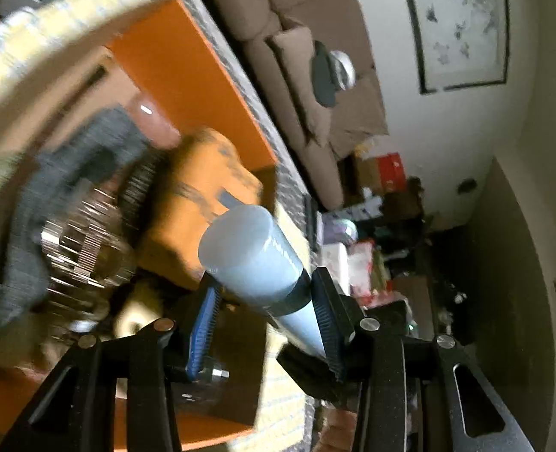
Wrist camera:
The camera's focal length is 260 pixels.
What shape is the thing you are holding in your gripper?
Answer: Roughly cylindrical
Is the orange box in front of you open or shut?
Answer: The orange box is open, with its contents showing.
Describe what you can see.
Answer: A black gripper holds a pale blue object over an open box of assorted items on a checked cloth, with a brown sofa and more clutter in the room behind.
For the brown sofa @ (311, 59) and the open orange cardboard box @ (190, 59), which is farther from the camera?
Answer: brown sofa
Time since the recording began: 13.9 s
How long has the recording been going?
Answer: 13.9 s
